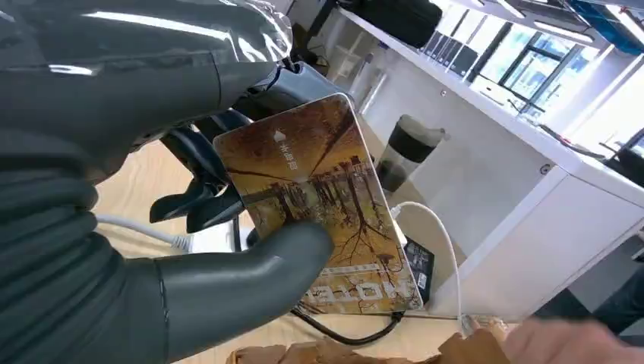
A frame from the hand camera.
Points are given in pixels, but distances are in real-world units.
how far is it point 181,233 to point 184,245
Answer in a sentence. As the crow flies, point 181,233 to point 184,245 is 3.8cm.
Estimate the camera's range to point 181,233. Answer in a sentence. Measured from the camera, point 181,233 is 35.7cm away.
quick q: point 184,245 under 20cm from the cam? no
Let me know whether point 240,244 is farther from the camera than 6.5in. yes
